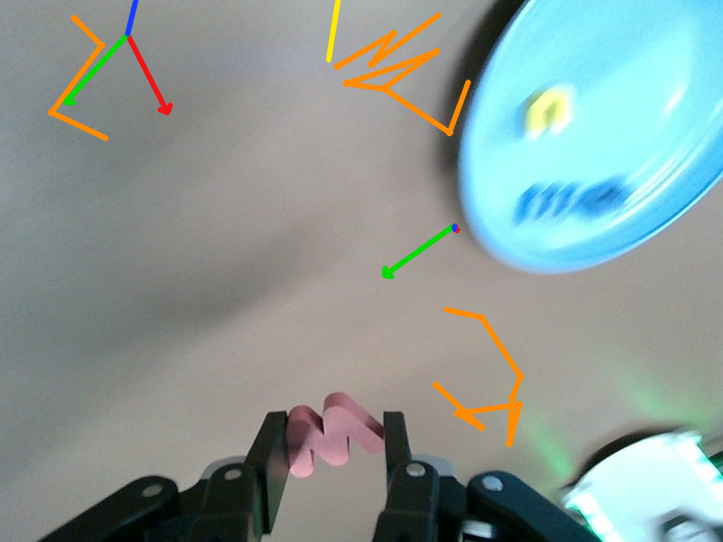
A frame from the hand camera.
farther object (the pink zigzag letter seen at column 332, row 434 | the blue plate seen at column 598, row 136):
The blue plate.
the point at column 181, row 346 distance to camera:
28.5 centimetres.
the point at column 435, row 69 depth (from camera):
22.0 centimetres.
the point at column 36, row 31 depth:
17.2 centimetres.
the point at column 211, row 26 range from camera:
18.5 centimetres.
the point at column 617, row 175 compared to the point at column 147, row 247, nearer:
The point at column 147, row 247.
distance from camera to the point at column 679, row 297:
39.8 centimetres.
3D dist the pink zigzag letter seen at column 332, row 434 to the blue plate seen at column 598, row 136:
23.8 centimetres.
